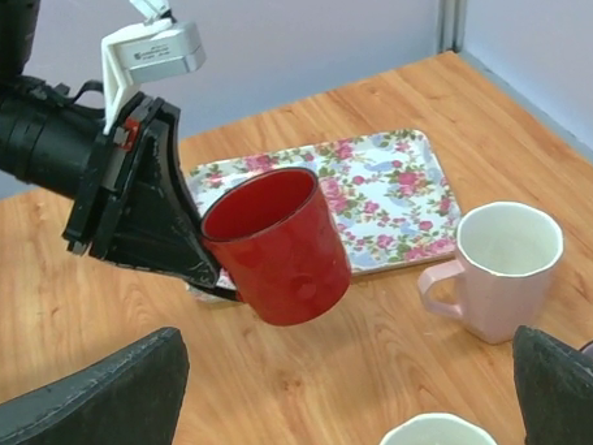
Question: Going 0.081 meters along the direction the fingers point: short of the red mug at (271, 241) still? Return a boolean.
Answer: true

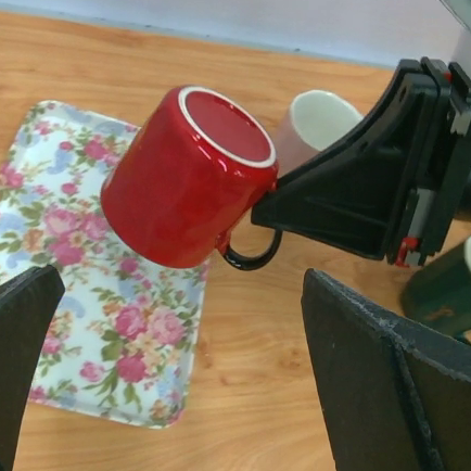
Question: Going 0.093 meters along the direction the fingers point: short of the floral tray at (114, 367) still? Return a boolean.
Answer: false

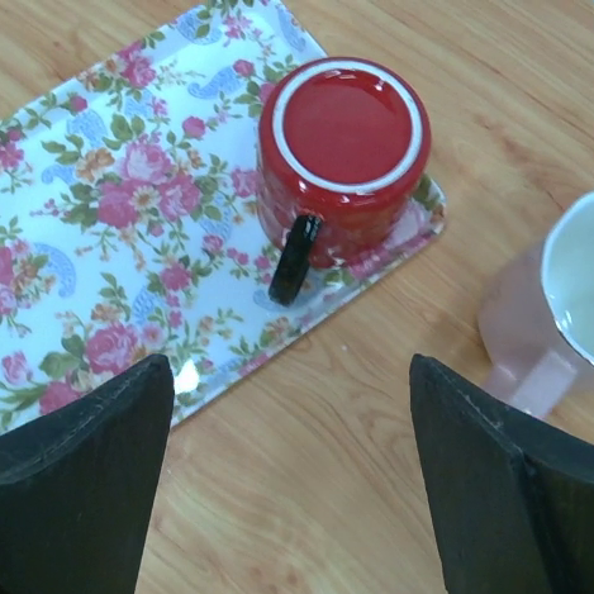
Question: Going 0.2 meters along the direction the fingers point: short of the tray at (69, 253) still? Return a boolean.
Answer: false

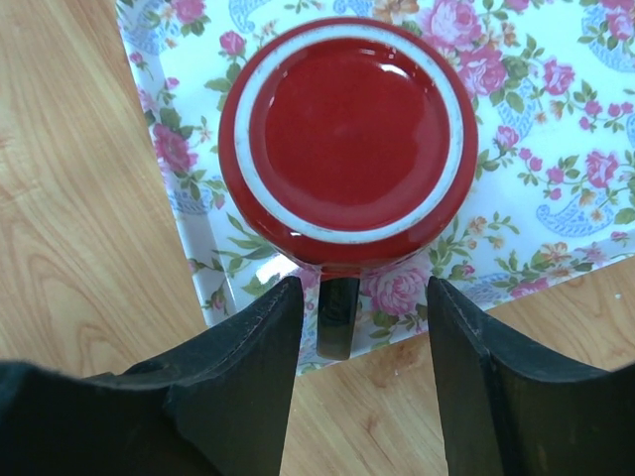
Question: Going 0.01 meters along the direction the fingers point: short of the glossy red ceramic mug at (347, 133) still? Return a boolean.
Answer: true

